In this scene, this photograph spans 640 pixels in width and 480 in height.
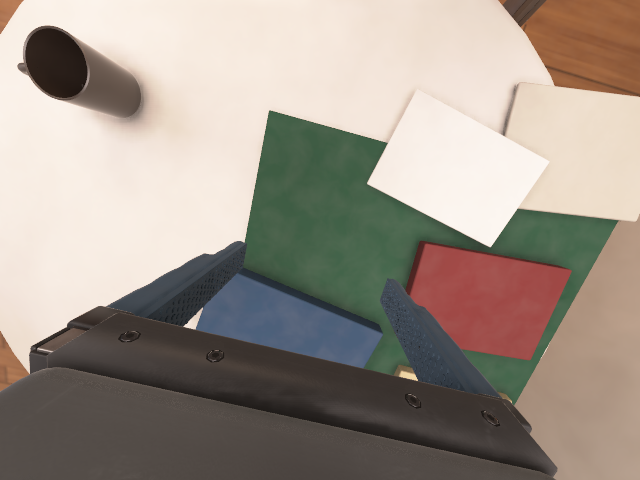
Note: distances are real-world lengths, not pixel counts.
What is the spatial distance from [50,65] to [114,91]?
0.080 m

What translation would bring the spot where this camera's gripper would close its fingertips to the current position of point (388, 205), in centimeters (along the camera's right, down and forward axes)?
(13.1, -9.3, 21.2)

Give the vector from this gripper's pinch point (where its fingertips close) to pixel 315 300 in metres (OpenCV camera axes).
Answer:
(-0.004, 0.090, 0.241)

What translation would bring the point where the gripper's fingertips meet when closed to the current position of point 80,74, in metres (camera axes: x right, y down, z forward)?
(-0.368, -0.287, 0.146)

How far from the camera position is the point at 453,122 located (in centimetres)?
37.8

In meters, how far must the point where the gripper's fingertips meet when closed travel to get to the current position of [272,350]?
0.135

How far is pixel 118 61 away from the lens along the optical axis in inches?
14.69

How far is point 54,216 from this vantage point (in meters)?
0.433

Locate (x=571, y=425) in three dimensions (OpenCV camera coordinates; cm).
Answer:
(125.9, 92.8, 113.5)

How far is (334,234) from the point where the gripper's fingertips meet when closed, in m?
0.231

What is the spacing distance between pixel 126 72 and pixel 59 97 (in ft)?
0.321

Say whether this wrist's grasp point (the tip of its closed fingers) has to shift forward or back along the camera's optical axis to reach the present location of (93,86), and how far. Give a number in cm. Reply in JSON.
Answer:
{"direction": "forward", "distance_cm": 9.8}

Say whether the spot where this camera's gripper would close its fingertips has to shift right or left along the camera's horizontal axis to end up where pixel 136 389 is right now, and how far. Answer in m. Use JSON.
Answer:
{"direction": "left", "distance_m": 0.036}

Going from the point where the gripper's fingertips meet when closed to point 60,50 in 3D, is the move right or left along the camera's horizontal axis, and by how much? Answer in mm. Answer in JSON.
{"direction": "left", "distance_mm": 356}

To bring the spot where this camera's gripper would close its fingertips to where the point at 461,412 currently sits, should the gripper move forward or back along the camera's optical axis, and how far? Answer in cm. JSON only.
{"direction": "back", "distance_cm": 13.9}

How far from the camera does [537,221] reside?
423mm

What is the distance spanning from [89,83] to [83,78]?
10.5 cm

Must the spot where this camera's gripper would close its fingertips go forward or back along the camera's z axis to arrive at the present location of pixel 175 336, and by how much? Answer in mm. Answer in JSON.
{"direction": "back", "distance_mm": 139}

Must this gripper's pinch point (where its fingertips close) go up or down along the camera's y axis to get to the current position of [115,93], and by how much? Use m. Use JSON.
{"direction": "up", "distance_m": 0.246}

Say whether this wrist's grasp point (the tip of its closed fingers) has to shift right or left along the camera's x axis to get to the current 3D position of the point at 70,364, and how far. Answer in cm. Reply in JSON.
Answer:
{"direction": "left", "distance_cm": 5.4}
